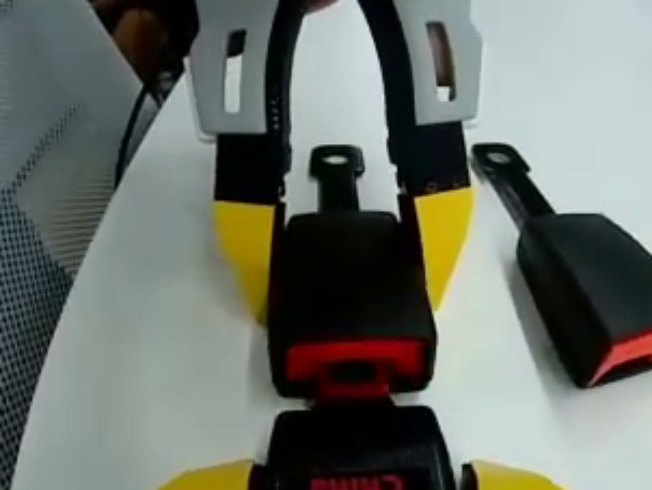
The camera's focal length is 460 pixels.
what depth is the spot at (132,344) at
Around 164 millimeters.
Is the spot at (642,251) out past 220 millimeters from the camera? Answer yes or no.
No
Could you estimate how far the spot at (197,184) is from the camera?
Approximately 245 millimeters.
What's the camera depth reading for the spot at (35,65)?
About 211 millimeters.
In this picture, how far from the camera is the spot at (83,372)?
153 millimeters from the camera.
